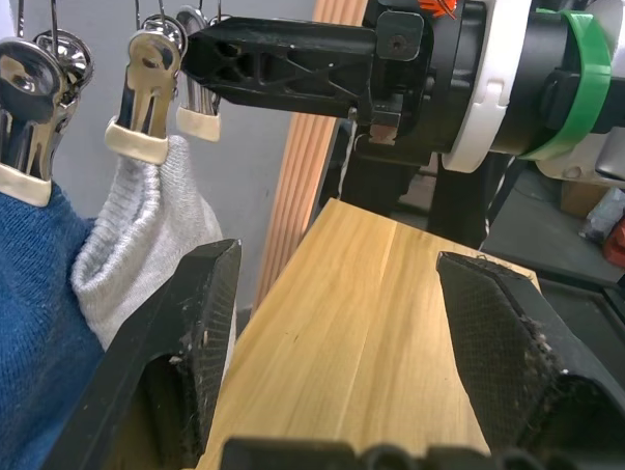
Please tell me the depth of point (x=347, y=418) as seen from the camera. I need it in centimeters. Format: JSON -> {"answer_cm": 28.3}
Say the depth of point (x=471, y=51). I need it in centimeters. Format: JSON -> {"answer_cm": 11.5}
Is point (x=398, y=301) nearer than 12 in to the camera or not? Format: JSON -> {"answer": false}
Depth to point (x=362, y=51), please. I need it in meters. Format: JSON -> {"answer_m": 0.115}
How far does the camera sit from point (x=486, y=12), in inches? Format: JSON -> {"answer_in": 4.5}
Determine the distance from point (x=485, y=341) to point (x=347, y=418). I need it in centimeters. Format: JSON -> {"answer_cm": 23.1}
